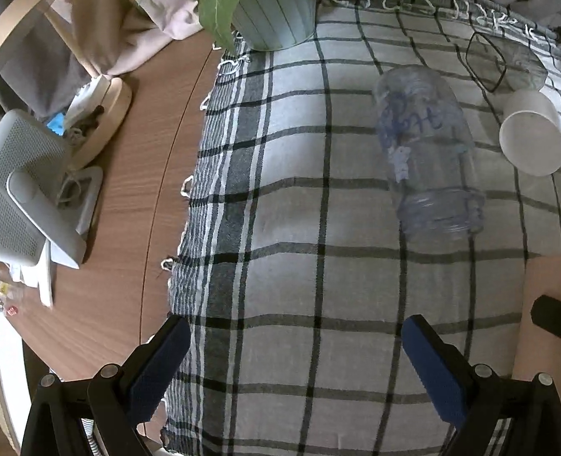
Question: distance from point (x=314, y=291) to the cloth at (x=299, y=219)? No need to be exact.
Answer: ~56 millimetres.

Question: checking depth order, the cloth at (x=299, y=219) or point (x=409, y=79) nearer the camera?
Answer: Point (x=409, y=79).

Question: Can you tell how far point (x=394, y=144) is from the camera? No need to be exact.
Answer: ~144 millimetres.

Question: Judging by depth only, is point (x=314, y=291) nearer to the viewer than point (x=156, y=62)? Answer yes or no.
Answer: Yes.

